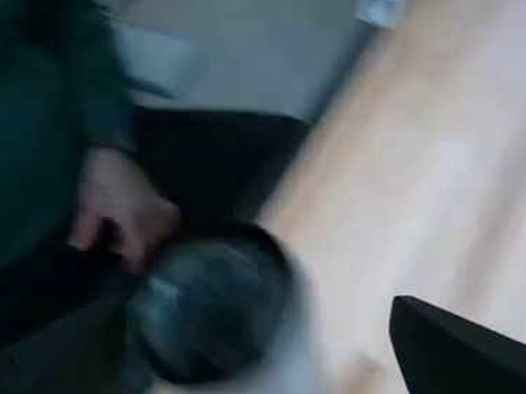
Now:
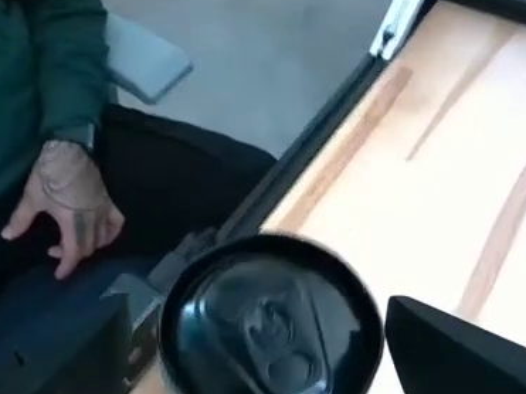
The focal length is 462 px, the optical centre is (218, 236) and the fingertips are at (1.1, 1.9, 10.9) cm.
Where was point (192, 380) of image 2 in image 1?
[159, 358]
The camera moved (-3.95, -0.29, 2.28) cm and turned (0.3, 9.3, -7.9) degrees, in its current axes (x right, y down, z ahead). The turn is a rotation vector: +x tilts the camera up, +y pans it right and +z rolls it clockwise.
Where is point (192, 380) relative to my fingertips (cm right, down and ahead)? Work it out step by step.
Same point in image 1: (159, 358)
Lens distortion: small
With the camera's turn undone = (159, 358) rotated by (-0.3, -9.3, 7.9) degrees = (63, 350)
Parallax in x = 63 - 192 = -129 px
Pixels from centre = 63 - 218 = -155 px
Depth = (focal length · move right - pixels from centre · move ahead) / parallax = (462 · (-3.95) - (-155) · 2.28) / (-129) = (-1824.9 - (-353.4)) / (-129) = -1471.5 / (-129) = 11.4 cm
Right of the camera = (x - centre x) · depth / focal length = (192 - 218) · 11.4 / 462 = -0.6 cm
Down from the camera = (y - centre y) · depth / focal length = (380 - 236) · 11.4 / 462 = 3.6 cm
Offset = (right, down, depth) - fingertips = (-0.6, 3.6, 11.4) - (1.1, 1.9, 10.9) = (-1.7, 1.7, 0.5) cm
Between the fingers? maybe
